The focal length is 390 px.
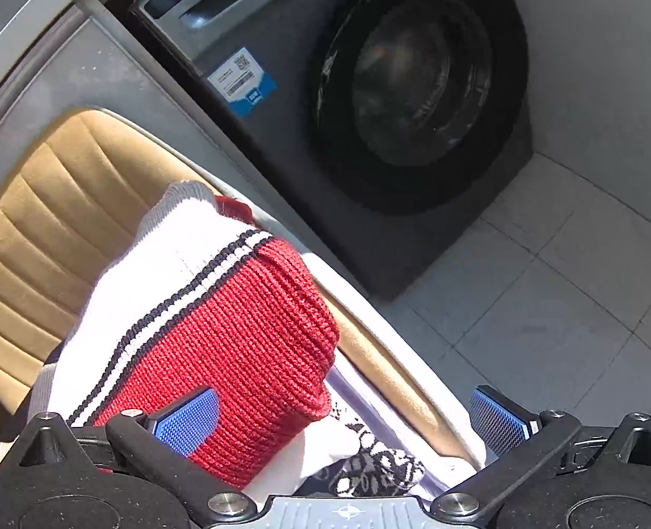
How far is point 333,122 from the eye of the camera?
0.56 m

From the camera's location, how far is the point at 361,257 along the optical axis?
2.645ft

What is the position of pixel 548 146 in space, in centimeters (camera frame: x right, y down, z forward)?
(60.2, -33.4, 92.1)

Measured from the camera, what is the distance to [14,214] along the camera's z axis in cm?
37.7

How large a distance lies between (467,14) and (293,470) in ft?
2.36

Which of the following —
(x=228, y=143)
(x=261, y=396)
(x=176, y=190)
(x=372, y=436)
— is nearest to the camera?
(x=261, y=396)

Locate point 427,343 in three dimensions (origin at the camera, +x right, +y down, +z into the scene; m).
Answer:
(0.237, 0.182, 0.885)

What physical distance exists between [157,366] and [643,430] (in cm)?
22.1

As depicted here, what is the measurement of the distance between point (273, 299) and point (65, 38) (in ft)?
1.46

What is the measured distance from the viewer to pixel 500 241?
91.9 cm

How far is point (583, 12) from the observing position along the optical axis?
504 mm

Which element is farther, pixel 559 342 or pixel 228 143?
pixel 559 342

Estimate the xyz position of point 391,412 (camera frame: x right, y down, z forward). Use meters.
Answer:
(0.044, 0.100, 0.250)

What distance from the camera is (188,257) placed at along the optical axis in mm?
236

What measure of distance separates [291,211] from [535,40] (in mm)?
652

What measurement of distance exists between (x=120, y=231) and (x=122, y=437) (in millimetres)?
432

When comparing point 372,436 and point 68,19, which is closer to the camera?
point 372,436

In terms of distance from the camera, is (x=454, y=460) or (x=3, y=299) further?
(x=3, y=299)

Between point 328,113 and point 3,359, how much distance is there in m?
0.60

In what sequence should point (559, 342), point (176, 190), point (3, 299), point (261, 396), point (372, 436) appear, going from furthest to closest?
1. point (559, 342)
2. point (3, 299)
3. point (176, 190)
4. point (372, 436)
5. point (261, 396)

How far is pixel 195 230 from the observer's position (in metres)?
0.25

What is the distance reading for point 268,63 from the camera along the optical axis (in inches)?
18.73

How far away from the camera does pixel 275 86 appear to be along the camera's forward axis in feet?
1.65
